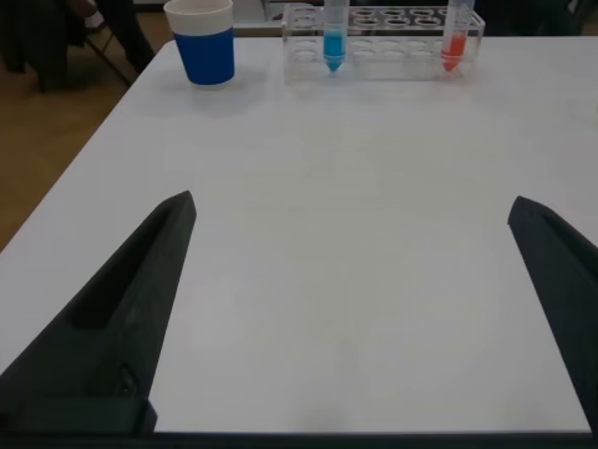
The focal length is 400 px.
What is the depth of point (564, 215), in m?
0.337
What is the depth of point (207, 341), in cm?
25.4
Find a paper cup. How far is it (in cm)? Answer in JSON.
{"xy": [201, 18], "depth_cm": 43.4}
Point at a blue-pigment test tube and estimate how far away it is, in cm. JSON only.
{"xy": [336, 44], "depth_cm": 47.8}
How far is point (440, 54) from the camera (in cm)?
51.1
